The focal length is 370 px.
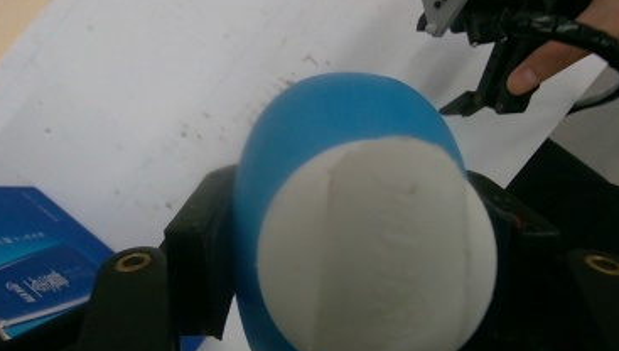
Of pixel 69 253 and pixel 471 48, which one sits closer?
pixel 69 253

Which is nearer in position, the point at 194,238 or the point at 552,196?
the point at 194,238

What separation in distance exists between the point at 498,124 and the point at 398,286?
14.63 inches

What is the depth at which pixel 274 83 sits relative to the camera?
38.2 cm

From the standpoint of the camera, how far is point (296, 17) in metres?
0.381

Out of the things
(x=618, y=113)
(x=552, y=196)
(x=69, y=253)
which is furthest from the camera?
(x=618, y=113)

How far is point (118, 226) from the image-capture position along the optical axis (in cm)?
38.7

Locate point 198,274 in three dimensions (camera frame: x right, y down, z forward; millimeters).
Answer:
(-22, 19, 71)

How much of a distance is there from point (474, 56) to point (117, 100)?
0.380m

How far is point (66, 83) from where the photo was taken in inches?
15.30

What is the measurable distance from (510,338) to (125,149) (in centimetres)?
39.6

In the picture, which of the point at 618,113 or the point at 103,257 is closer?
the point at 103,257

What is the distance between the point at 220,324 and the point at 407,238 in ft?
0.145

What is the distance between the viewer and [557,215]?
0.459 m

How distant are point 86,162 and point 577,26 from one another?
430 mm

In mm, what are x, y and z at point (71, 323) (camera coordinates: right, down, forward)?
(-42, 26, 64)

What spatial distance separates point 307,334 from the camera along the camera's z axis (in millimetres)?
63

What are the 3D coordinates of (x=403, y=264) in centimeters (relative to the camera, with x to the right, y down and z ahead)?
(1.6, 1.5, 6.1)

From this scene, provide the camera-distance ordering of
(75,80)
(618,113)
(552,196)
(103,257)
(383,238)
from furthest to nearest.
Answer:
1. (618,113)
2. (552,196)
3. (75,80)
4. (103,257)
5. (383,238)

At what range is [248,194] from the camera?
0.259 feet

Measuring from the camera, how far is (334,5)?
380 millimetres

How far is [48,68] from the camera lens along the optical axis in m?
0.389

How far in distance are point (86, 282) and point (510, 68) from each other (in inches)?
14.77
